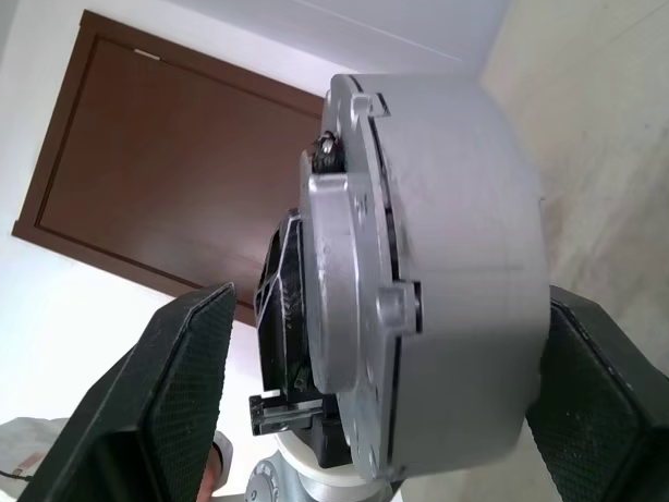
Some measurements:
So how far away from us is the spot at 333,149 in this picture?
A: 2.0 inches B: 1.1 inches C: 3.4 inches D: 0.6 inches
C: 3.4 inches

I'd like the distance from the camera to the spot at 28,220.
A: 201.0 inches B: 92.7 inches C: 42.7 inches D: 436.1 inches
C: 42.7 inches

The spot at 656,393 — depth?
A: 0.3 inches B: 2.4 inches C: 0.6 inches D: 1.2 inches
B: 2.4 inches

What's the distance from my viewpoint to the spot at 455,305?
A: 2.6 inches B: 1.5 inches C: 0.8 inches
A: 2.6 inches

Okay, how far behind the spot at 418,293 does the spot at 336,489 sit?
A: 4.1 inches B: 6.7 inches
A: 4.1 inches

